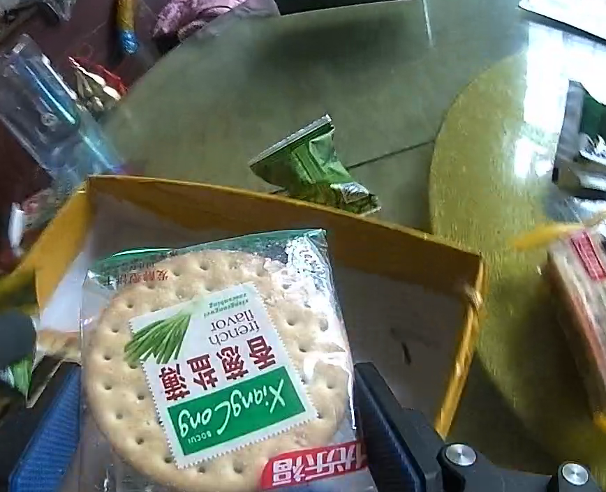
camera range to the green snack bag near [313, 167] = 218 mm.
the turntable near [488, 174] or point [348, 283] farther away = The turntable near [488, 174].
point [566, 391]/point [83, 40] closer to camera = Point [566, 391].
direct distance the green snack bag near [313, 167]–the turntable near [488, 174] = 100 mm.
